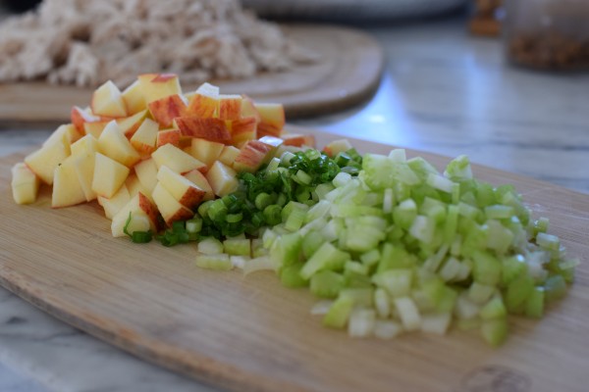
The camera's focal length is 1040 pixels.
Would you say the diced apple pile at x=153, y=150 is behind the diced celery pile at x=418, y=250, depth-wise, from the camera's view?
yes
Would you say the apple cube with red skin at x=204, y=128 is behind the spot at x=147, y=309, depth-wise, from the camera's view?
yes
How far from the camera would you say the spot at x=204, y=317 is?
Roughly 43.7cm from the viewpoint.
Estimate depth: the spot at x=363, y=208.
Maybe 45.8cm.
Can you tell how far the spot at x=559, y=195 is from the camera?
Roughly 53.1cm from the viewpoint.
